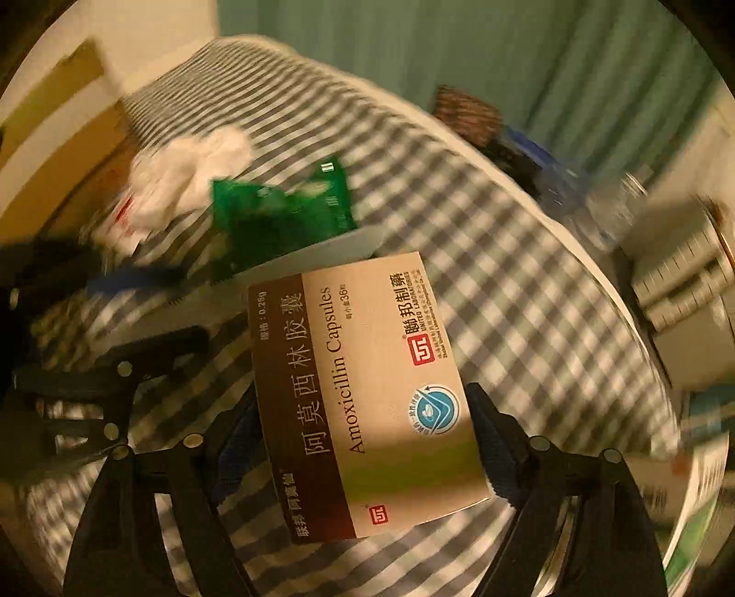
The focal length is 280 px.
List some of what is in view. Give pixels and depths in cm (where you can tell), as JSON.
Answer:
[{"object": "water bottle", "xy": [611, 207]}, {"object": "checked cloth", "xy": [506, 299], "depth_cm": 13.2}, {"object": "green-and-white box", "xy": [698, 505]}, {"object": "flat amoxicillin capsule box", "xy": [368, 395], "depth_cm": 8.7}]

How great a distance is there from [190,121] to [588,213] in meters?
1.235

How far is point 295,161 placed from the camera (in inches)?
6.49

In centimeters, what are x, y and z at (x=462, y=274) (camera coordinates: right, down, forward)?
(4.8, -1.7, 13.7)

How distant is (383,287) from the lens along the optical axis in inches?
4.09

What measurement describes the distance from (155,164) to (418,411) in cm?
17.5

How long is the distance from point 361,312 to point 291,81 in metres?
0.250

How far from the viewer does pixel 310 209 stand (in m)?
0.119

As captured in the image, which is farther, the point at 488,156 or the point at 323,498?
the point at 488,156

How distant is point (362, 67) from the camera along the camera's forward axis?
2.000 ft

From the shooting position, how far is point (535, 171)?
3.452 ft

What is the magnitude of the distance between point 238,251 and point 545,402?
16.2cm

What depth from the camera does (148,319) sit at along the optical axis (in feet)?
0.383

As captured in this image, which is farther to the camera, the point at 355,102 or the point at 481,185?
the point at 355,102

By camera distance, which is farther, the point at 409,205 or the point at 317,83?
the point at 317,83

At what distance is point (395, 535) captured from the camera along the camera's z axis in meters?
0.091

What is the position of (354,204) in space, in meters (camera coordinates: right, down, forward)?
(-0.007, -0.058, 0.152)

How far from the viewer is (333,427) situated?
0.083 meters
